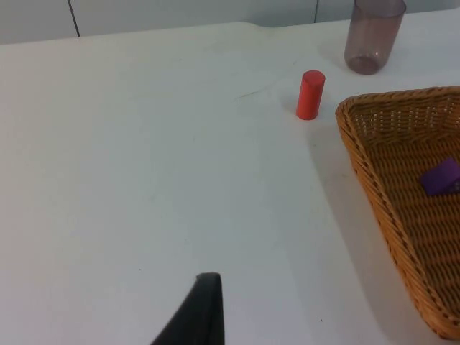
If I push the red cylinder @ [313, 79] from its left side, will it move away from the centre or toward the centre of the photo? Away from the centre.
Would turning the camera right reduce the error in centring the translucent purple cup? Yes.
